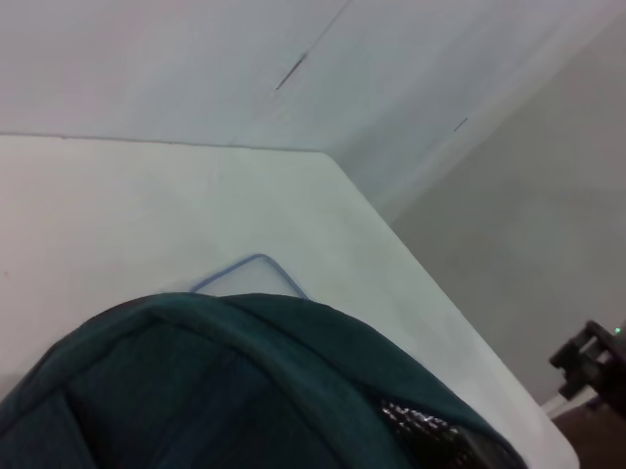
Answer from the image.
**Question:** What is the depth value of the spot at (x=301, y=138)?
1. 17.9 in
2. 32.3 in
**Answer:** 2.

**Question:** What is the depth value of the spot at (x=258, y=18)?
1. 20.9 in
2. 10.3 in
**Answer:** 1.

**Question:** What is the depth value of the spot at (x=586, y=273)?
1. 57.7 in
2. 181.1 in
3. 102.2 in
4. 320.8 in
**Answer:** 1.

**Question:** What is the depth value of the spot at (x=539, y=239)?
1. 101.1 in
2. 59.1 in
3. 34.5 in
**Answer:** 2.

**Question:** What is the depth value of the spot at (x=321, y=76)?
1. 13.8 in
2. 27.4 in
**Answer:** 2.

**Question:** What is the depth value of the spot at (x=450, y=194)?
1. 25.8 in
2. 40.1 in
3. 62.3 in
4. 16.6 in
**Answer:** 3.

